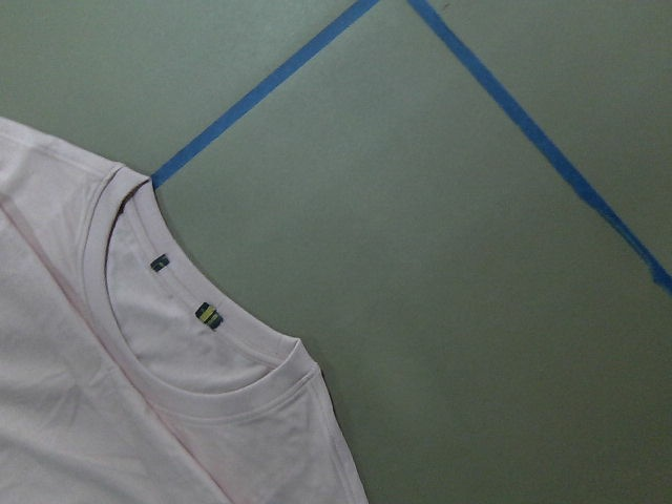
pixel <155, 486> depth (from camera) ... 324 mm
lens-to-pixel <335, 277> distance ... 321 mm
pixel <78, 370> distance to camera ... 336 mm
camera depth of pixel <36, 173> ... 347 mm
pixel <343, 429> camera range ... 315 mm
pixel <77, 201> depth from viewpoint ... 342 mm
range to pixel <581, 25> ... 311 mm
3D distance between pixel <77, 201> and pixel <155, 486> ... 203 mm
